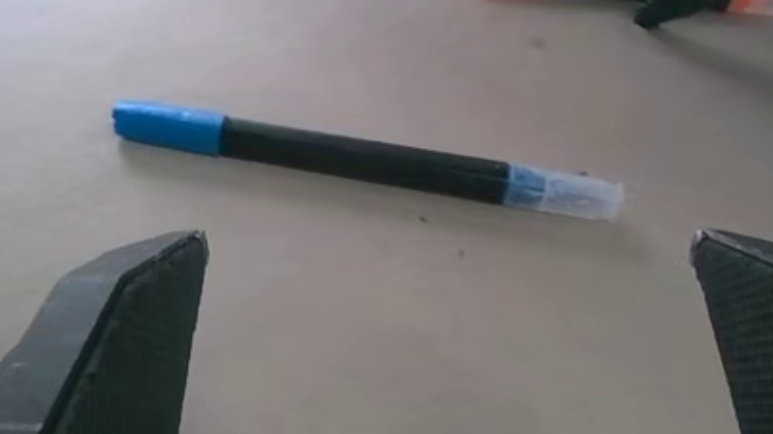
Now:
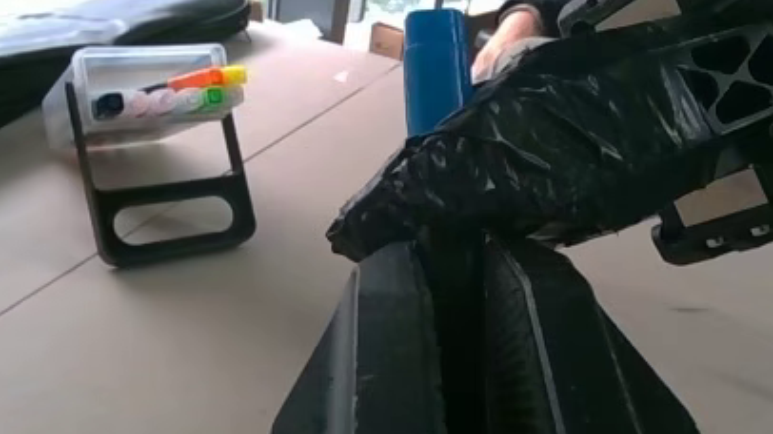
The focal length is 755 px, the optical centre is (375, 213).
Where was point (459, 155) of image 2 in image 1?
moved
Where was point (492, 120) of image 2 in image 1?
moved
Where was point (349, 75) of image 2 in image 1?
out of view
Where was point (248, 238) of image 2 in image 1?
out of view
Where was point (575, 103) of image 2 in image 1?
moved
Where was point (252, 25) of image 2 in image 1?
out of view
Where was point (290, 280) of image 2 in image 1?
out of view
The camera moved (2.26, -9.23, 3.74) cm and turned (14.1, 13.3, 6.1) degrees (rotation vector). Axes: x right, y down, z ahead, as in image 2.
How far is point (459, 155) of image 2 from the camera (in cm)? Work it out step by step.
In image 1: it moved, so can't triangulate
Depth ≈ 9.7 cm
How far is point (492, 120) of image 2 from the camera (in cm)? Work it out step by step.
In image 1: it moved, so can't triangulate
Depth ≈ 9.8 cm
